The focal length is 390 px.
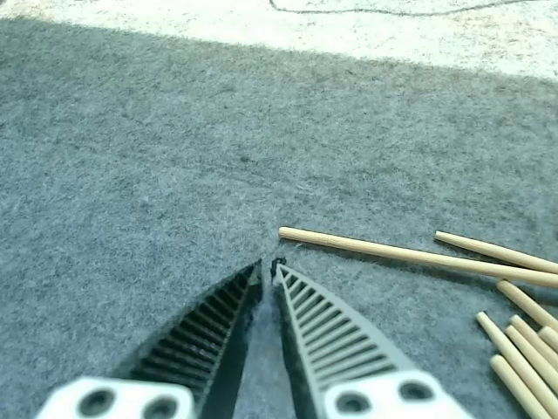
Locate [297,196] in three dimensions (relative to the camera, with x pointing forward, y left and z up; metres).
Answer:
(0.213, -0.011, 0.007)

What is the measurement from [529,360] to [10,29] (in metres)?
0.460

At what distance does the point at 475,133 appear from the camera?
21.5 centimetres

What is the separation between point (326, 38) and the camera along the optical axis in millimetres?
279

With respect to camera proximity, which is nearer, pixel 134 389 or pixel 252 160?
pixel 134 389

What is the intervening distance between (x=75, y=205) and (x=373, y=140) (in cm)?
18.0

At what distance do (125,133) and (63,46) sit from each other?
0.438 ft

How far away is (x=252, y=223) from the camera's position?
8.25 inches

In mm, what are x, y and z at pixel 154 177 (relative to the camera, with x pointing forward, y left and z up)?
(238, 74, 19)

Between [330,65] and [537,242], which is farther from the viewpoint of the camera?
[330,65]

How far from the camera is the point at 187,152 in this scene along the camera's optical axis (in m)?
0.244

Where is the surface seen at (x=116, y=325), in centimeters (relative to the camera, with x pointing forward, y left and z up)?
(19.3, 7.9, -5.7)

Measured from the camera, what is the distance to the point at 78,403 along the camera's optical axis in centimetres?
7.0

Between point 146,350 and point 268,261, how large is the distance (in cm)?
11.1

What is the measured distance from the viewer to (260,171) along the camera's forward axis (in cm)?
22.6

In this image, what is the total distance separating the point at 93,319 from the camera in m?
0.197

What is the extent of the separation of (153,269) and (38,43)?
260 millimetres

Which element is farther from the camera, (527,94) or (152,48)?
(152,48)

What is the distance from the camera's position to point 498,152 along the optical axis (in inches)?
8.12

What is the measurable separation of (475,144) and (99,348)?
217mm

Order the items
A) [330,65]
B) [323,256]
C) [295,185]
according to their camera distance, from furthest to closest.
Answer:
[330,65]
[295,185]
[323,256]

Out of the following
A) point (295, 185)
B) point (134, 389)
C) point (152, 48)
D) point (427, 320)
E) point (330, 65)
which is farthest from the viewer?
point (152, 48)

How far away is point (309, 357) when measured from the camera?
9.1cm
